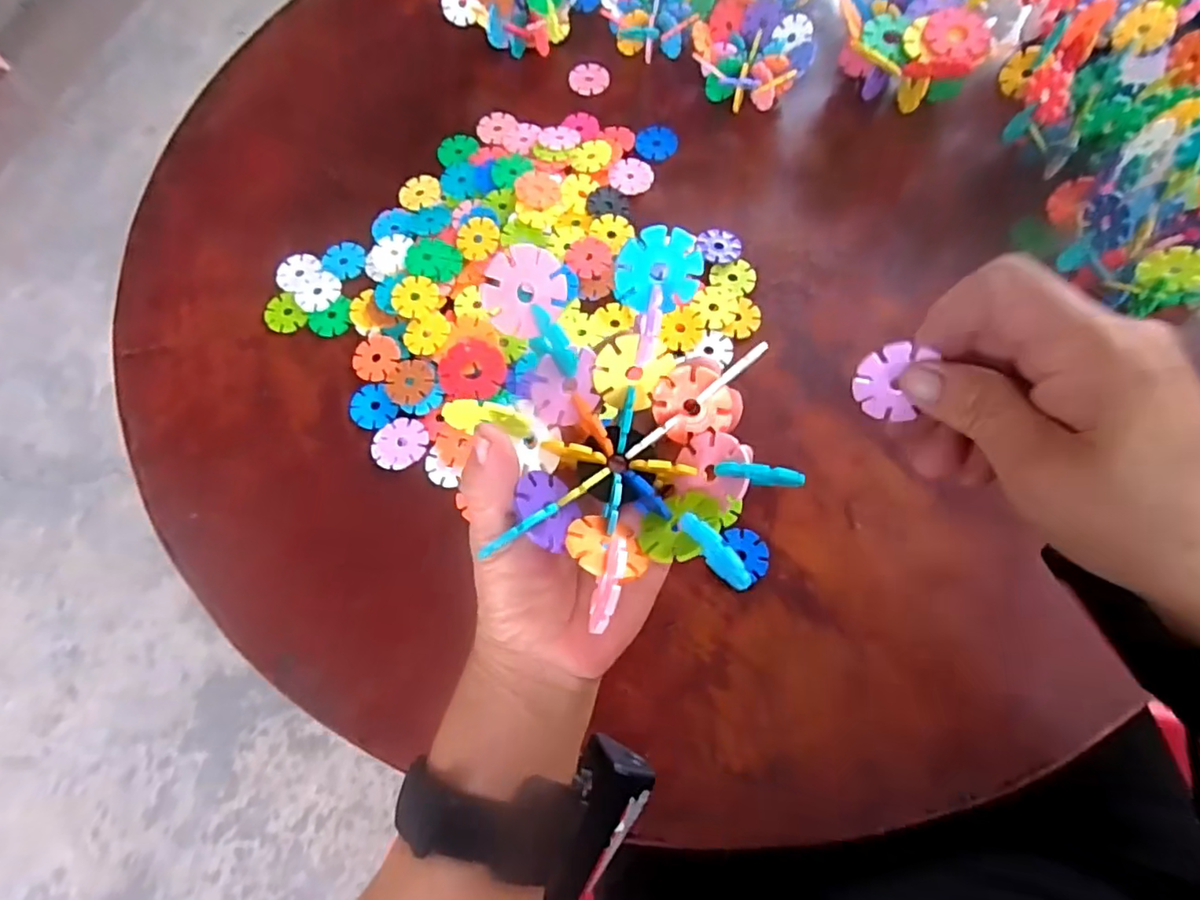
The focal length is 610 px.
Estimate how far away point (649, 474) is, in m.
0.193
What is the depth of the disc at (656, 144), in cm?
47.6
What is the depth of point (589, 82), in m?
0.497
